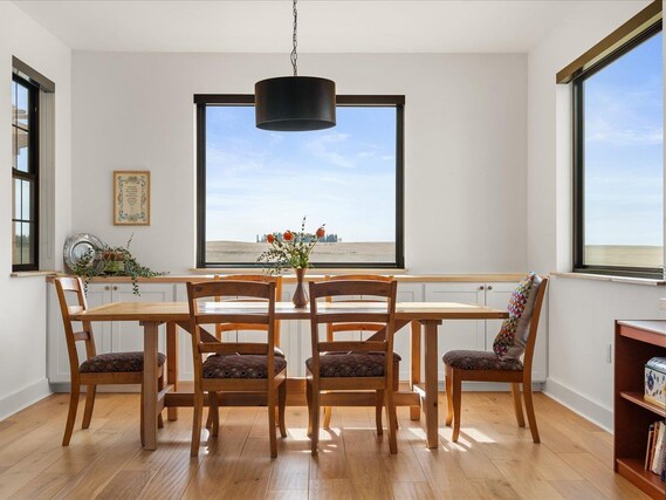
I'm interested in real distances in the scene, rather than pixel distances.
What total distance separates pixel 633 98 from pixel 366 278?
201 cm

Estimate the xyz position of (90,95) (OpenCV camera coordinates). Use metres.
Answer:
(-2.03, -1.29, 5.73)

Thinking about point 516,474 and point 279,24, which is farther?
point 279,24

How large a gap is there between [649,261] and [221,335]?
2918 millimetres

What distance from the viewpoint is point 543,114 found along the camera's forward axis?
545cm

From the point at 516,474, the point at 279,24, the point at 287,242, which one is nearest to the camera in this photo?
the point at 516,474

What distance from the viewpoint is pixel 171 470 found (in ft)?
11.2

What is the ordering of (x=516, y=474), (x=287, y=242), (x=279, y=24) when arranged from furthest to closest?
(x=279, y=24)
(x=287, y=242)
(x=516, y=474)

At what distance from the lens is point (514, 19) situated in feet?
16.5

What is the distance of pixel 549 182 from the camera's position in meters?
5.30

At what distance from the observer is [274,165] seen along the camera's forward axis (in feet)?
19.8

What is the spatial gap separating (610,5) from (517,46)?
4.65ft

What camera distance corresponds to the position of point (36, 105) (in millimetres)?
5284

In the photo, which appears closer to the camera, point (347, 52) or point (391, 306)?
point (391, 306)

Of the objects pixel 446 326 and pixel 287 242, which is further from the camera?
pixel 446 326

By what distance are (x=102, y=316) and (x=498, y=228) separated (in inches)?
136

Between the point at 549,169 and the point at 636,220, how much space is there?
1.20 meters

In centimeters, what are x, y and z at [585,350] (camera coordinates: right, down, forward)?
(169, 67, 465)

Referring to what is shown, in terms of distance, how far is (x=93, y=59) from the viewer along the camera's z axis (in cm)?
574

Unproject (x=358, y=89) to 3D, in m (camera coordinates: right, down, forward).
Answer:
(0.22, -1.36, 5.86)

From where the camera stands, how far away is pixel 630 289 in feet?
13.1

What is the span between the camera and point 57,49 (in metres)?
5.44

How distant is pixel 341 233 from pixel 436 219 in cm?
82
